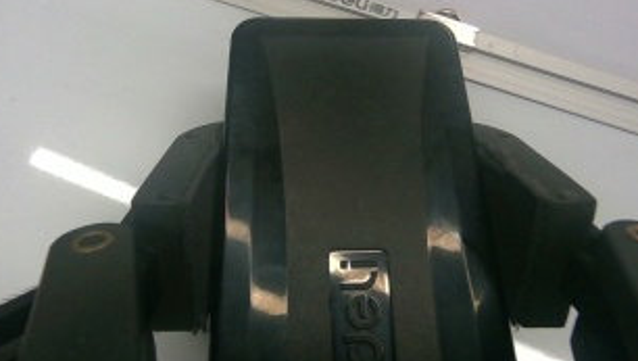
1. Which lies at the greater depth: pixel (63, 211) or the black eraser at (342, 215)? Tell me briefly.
Pixel (63, 211) sits farther back.
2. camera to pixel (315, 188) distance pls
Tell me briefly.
The depth is 0.081 m.
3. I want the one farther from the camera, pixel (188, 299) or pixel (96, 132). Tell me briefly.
It's pixel (96, 132).
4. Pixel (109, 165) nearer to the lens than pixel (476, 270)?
Nope
